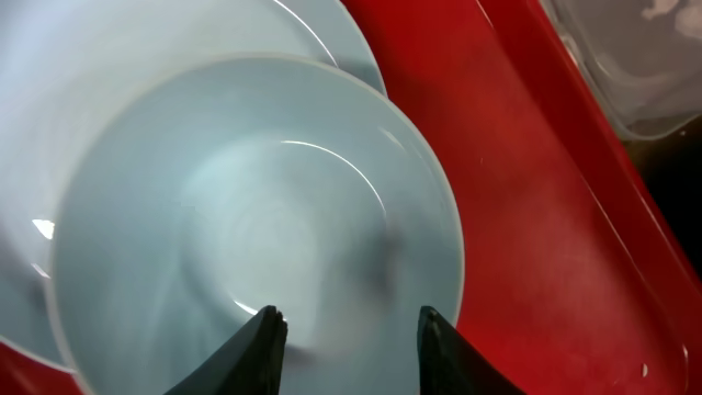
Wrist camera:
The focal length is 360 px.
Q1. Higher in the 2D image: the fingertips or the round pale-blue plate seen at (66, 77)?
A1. the round pale-blue plate seen at (66, 77)

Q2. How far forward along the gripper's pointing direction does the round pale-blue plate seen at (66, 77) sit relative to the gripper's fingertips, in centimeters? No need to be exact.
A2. 8

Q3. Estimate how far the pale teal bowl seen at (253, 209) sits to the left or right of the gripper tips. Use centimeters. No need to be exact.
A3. left by 4

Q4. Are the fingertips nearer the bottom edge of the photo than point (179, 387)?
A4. no

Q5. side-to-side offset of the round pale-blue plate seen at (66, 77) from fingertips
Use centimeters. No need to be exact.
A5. left by 11

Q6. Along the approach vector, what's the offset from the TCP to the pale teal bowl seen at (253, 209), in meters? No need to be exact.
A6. 0.07

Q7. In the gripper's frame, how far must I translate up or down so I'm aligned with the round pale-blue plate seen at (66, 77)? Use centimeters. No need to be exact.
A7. up by 5

